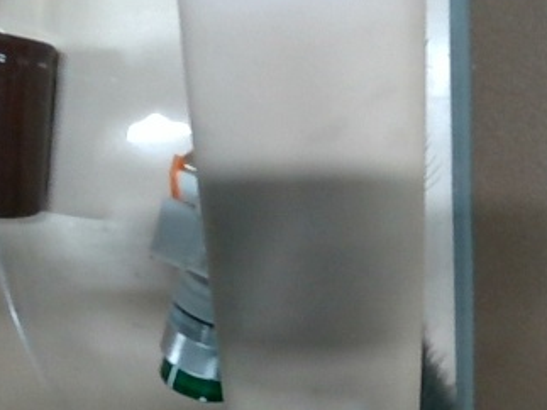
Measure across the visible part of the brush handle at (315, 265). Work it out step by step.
Physical size ≈ 4.0 cm
Edges: (211, 276), (423, 254)
Size in pixels = √((423 − 211)² + (276 − 254)²) = 213 px
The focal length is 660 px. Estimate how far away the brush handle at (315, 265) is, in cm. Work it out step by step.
Distance from the camera = focal length × physical size ÷ size in pixels = 660 × 4.0 ÷ 213 = 12.4 cm
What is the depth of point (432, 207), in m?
0.17
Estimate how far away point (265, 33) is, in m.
0.10
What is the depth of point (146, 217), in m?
0.20
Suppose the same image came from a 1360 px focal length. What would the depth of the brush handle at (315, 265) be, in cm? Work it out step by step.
Distance from the camera = focal length × physical size ÷ size in pixels = 1360 × 4.0 ÷ 213 = 25.5 cm
